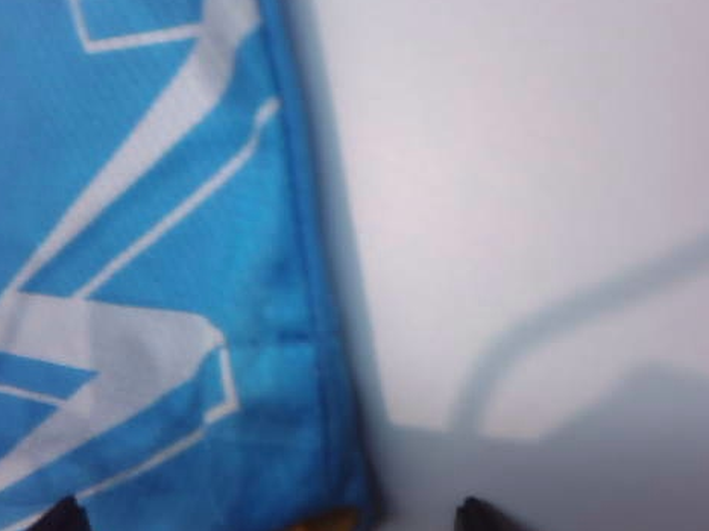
Is point (236, 2) less than 0.26 m away from where the picture was taken? Write 1 for yes and 0 for no.

1

Estimate the distance that separates point (236, 2) and point (395, 141).

About 0.034 m

What's the camera depth reading for point (366, 254)?

About 0.110 m

depth of point (519, 111)

About 0.094 m

